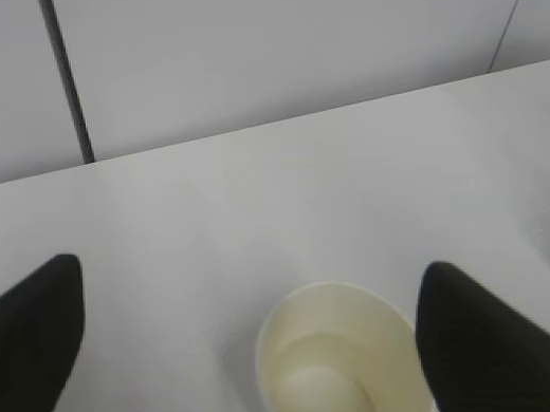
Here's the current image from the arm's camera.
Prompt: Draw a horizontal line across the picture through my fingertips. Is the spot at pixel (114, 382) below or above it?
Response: In the picture, the spot at pixel (114, 382) is below the fingertips.

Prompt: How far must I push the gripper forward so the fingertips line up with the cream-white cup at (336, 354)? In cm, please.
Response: The cream-white cup at (336, 354): 11.2 centimeters.

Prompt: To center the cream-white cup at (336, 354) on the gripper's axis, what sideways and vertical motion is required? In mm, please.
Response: The gripper should go 44 millimeters to the right and 125 millimeters down.

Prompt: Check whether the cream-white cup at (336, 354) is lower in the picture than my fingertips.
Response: Yes.

